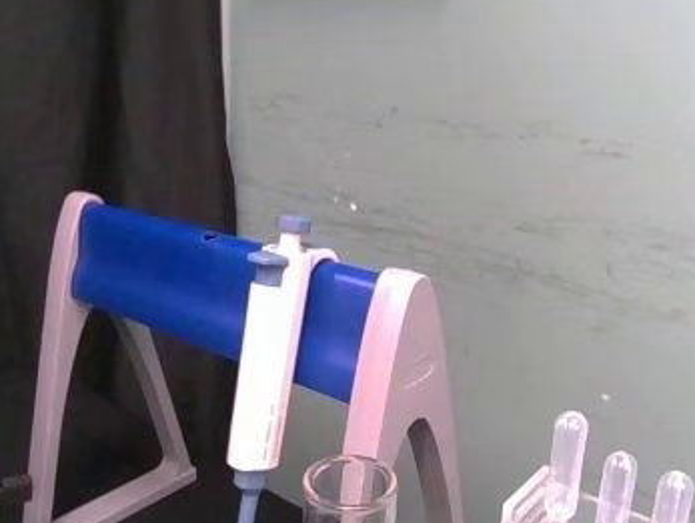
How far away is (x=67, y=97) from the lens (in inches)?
34.56

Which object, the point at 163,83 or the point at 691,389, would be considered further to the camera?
the point at 163,83

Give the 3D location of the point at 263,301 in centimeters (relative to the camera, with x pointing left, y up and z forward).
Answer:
(4.4, -2.1, 40.4)

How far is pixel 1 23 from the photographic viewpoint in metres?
0.808

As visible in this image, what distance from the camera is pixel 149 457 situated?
2.420 feet

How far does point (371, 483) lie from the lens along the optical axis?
0.466ft

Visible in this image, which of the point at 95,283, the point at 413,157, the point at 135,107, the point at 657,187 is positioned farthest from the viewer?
the point at 135,107

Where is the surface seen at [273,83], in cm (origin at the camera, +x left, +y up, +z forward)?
(9.1, 21.5, 96.8)

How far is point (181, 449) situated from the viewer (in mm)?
689

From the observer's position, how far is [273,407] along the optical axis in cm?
41.1

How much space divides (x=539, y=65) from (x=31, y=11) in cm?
52.2

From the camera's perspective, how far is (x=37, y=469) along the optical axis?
57.8 centimetres

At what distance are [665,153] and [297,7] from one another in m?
0.438

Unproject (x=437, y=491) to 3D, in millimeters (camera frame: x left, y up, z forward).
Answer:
(-54, -139, 474)

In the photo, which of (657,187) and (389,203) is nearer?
(657,187)

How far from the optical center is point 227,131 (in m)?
1.044

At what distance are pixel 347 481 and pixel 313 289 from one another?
0.927 feet

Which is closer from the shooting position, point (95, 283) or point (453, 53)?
point (95, 283)

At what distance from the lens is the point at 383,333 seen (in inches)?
15.30

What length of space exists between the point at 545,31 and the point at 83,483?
0.587 m

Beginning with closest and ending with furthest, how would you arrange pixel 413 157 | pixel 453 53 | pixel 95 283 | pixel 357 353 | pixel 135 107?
pixel 357 353 → pixel 95 283 → pixel 453 53 → pixel 413 157 → pixel 135 107

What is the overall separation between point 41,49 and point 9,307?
299mm

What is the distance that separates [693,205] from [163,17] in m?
0.607
